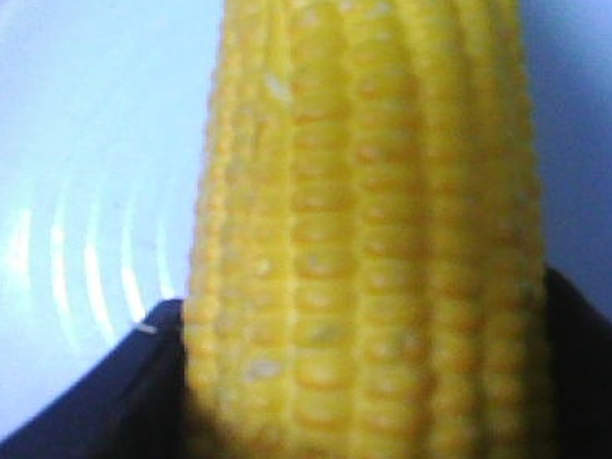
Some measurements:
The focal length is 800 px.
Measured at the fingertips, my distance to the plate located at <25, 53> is 9.4 centimeters.
